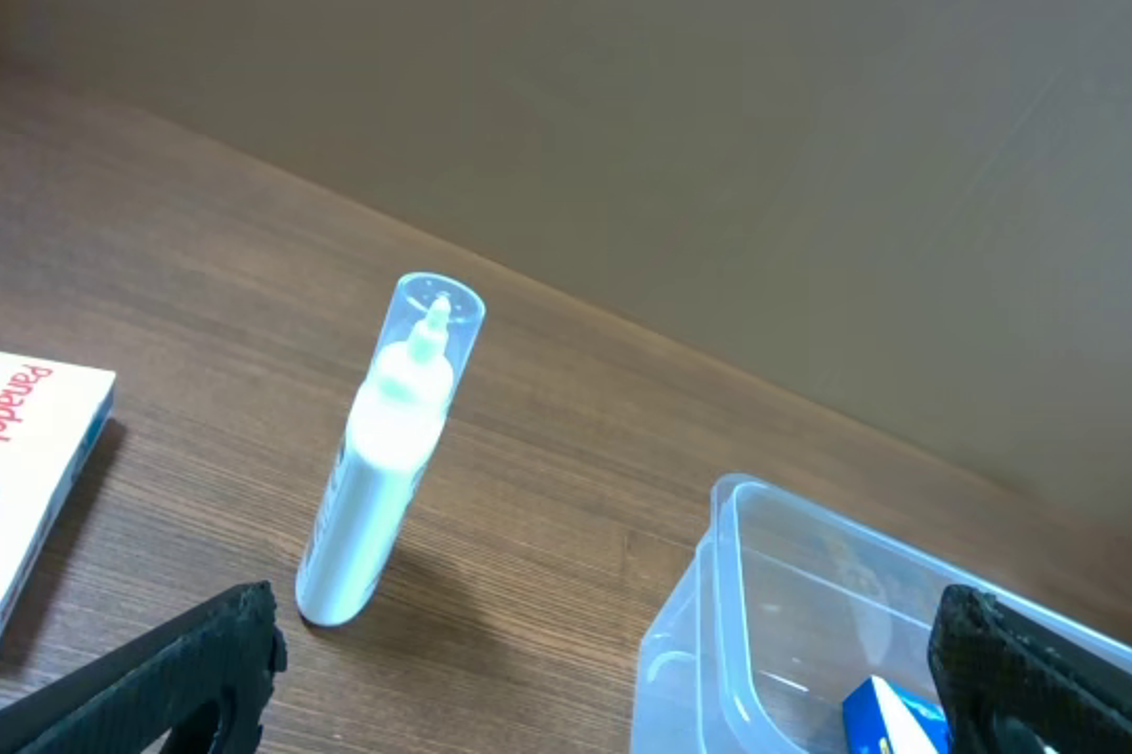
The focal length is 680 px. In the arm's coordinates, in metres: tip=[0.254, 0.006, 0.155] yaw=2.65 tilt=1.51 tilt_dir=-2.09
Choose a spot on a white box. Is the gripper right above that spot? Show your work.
White box: at (24, 407)
Spot straight below the gripper: below the picture
Error right in the picture ≈ -0.172 m
Error up in the picture ≈ 0.143 m
Picture right, in the arm's axes = (cos(yaw), sin(yaw)) = (cos(2.65), sin(2.65)) = (-0.882, 0.472)
Picture up, in the arm's axes = (-sin(yaw), cos(yaw)) = (-0.472, -0.882)
Move = error right × picture right + error up × picture up = -0.172 × (-0.882, 0.472) + 0.143 × (-0.472, -0.882) = (0.084, -0.207) m
New position = tip + move = (0.254, 0.006) + (0.084, -0.207) = (0.338, -0.201) m
Distance to move = √(0.084² + (-0.207)²) = 0.223 m
Lined up (within 0.02 m)? 0.223 ≥ 0.02, so no
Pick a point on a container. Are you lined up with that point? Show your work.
Container: at (797, 616)
Spot straight below the gripper: below the picture
Error right in the picture ≈ 0.152 m
Error up in the picture ≈ 0.152 m
Picture right, in the arm's axes = (cos(yaw), sin(yaw)) = (cos(2.65), sin(2.65)) = (-0.882, 0.472)
Picture up, in the arm's axes = (-sin(yaw), cos(yaw)) = (-0.472, -0.882)
Move = error right × picture right + error up × picture up = 0.152 × (-0.882, 0.472) + 0.152 × (-0.472, -0.882) = (-0.206, -0.062) m
New position = tip + move = (0.254, 0.006) + (-0.206, -0.062) = (0.048, -0.056) m
Distance to move = √((-0.206)² + (-0.062)²) = 0.215 m
Lined up (within 0.02 m)? 0.215 ≥ 0.02, so no
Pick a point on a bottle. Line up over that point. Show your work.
Bottle: at (432, 323)
Spot straight below the gripper: below the picture
Error right in the picture ≈ -0.044 m
Error up in the picture ≈ 0.135 m
Picture right, in the arm's axes = (cos(yaw), sin(yaw)) = (cos(2.65), sin(2.65)) = (-0.882, 0.472)
Picture up, in the arm's axes = (-sin(yaw), cos(yaw)) = (-0.472, -0.882)
Move = error right × picture right + error up × picture up = -0.044 × (-0.882, 0.472) + 0.135 × (-0.472, -0.882) = (-0.025, -0.140) m
New position = tip + move = (0.254, 0.006) + (-0.025, -0.140) = (0.229, -0.134) m
Distance to move = √((-0.025)² + (-0.140)²) = 0.142 m
Lined up to begin with (within 0.02 m)? 0.142 ≥ 0.02, so no
